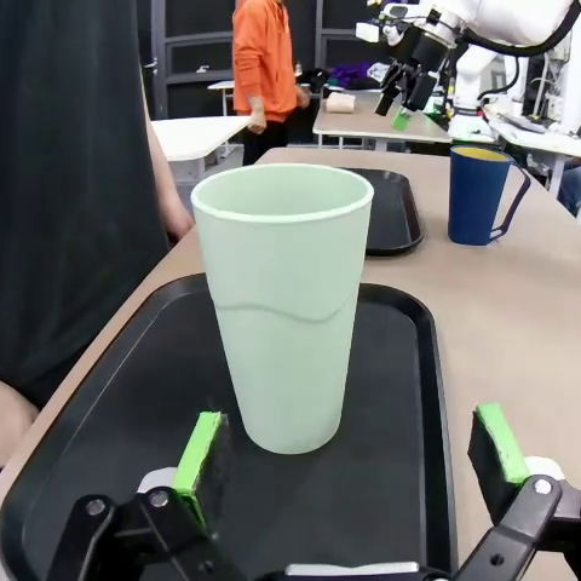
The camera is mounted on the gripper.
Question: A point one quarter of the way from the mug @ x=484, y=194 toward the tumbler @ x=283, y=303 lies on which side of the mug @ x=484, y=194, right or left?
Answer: Left

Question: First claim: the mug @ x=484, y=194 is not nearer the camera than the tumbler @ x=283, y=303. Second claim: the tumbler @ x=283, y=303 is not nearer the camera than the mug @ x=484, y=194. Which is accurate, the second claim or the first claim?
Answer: The first claim

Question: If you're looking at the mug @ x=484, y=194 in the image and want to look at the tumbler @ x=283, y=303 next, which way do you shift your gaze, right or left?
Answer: Left

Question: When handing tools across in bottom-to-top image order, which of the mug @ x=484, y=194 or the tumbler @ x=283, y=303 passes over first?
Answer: The tumbler

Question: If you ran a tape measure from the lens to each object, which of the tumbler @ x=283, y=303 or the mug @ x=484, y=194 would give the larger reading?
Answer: The mug

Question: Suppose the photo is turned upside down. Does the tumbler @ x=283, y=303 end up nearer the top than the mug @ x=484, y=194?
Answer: Yes

